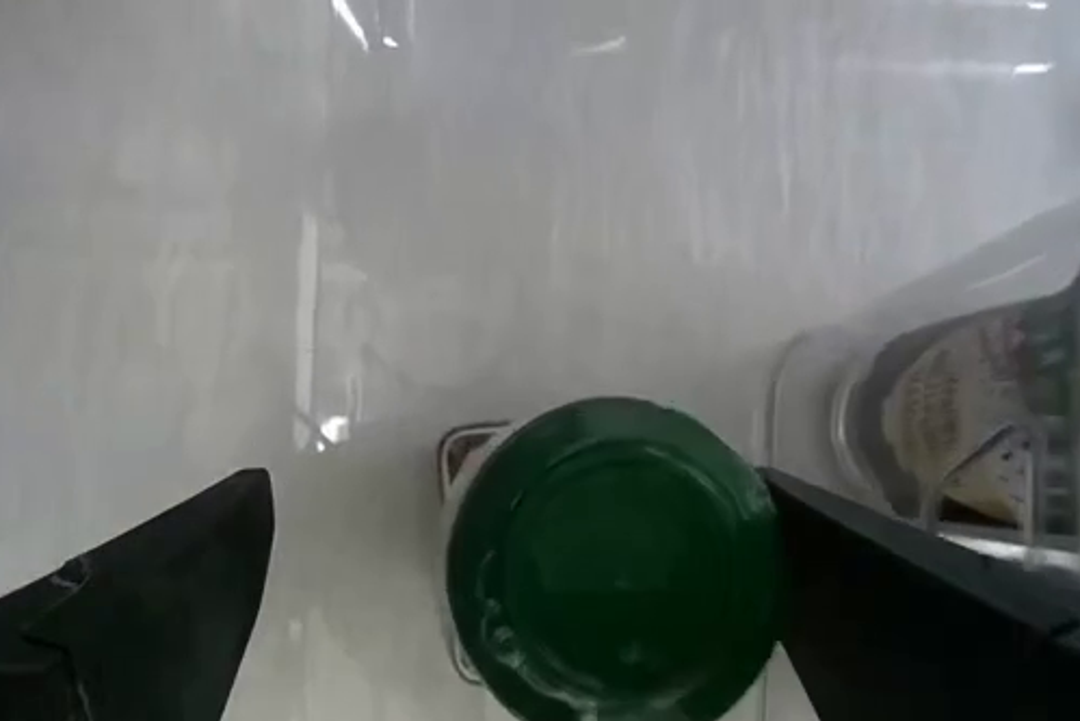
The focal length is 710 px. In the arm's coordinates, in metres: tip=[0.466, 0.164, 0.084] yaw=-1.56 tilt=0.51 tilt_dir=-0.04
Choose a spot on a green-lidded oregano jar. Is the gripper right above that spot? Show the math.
Green-lidded oregano jar: at (615, 568)
Spot straight below the gripper: (522, 508)
Gap right in the picture ≈ 0.008 m
Gap up in the picture ≈ -0.006 m
Picture right, in the arm's axes = (cos(yaw), sin(yaw)) = (cos(-1.56), sin(-1.56)) = (0.011, -1.000)
Picture up, in the arm's axes = (-sin(yaw), cos(yaw)) = (1.000, 0.011)
Move = gap right × picture right + gap up × picture up = 0.008 × (0.011, -1.000) + (-0.006) × (1.000, 0.011) = (-0.006, -0.008) m
New position = tip + move = (0.466, 0.164) + (-0.006, -0.008) = (0.460, 0.156) m
Distance to move = √((-0.006)² + (-0.008)²) = 0.010 m
Lined up (within 0.02 m)? 0.010 < 0.02, so yes
